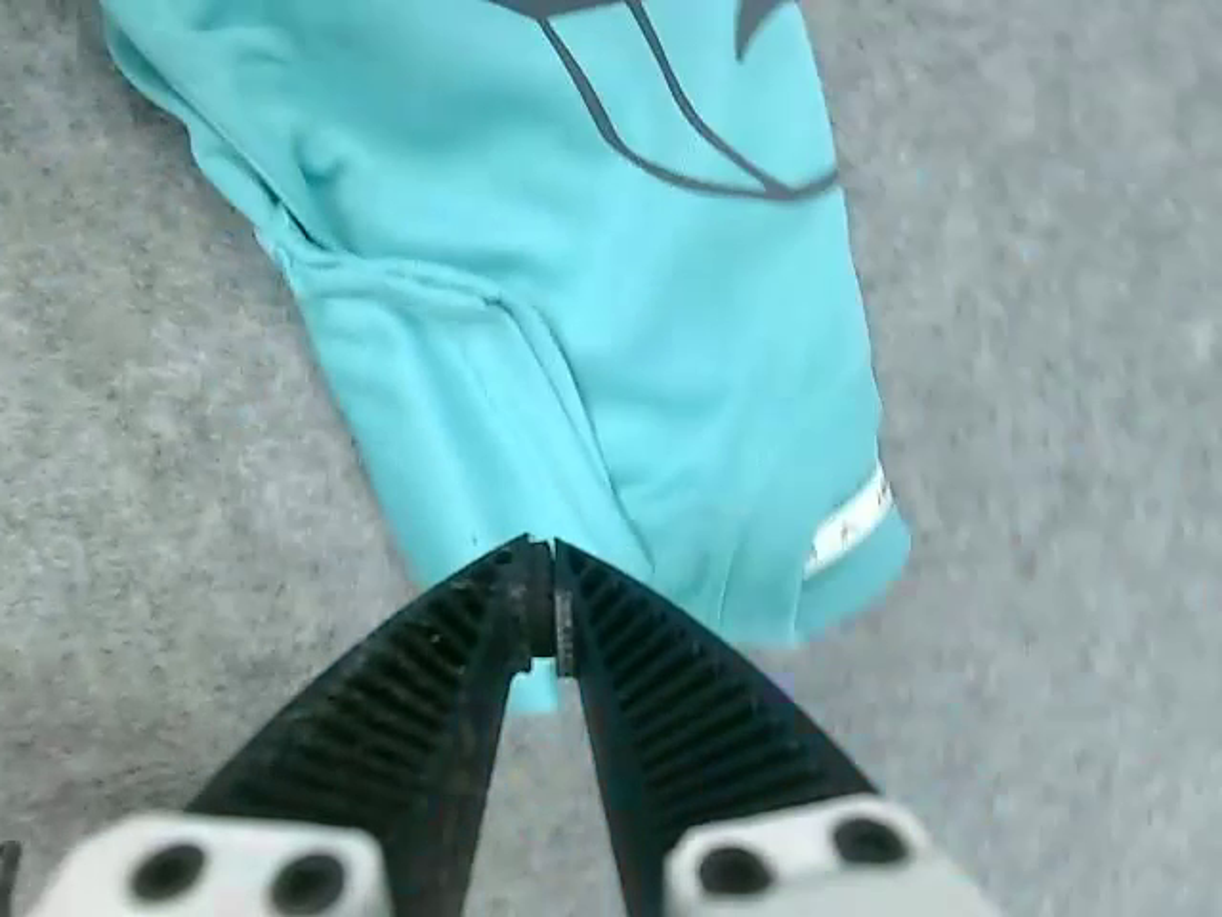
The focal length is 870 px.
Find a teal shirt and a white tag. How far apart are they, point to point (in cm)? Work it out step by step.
Teal shirt: at (554, 228), depth ≈ 22.1 cm
White tag: at (867, 507), depth ≈ 23.1 cm
Offset across the image ≈ 11.0 cm
Depth offset = 23.1 − 22.1 = 1.0 cm
Distance = √(offset across the image² + depth offset²) = √(11.0² + 1.0²) = 11.0 cm
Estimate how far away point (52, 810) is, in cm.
26.2
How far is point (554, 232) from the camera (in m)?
0.222
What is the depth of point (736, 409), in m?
0.242
